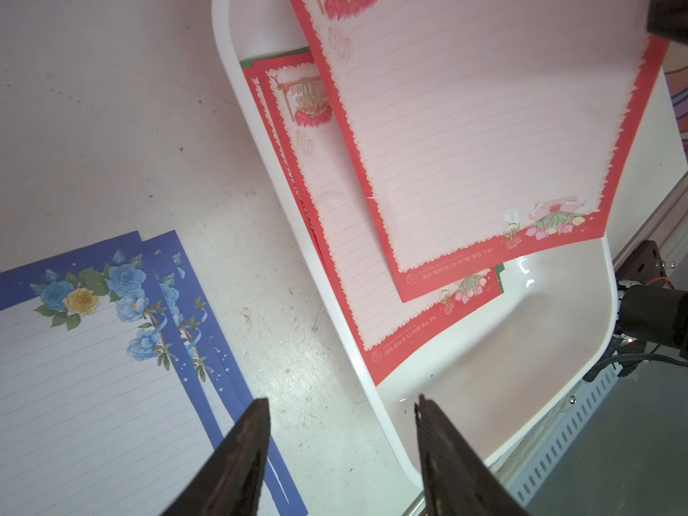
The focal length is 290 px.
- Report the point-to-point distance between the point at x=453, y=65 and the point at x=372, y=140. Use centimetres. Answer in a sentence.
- It comes to 6.6 cm.
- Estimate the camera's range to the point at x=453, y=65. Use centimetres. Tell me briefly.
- Looks like 17.4 cm.
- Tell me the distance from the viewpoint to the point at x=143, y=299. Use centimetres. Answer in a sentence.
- That's 19.6 cm.
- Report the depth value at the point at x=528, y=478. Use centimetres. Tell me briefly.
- Around 34.3 cm.
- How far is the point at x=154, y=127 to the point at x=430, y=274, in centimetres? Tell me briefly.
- About 24.0 cm.
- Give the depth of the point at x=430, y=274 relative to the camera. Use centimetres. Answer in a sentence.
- It's 26.4 cm away.
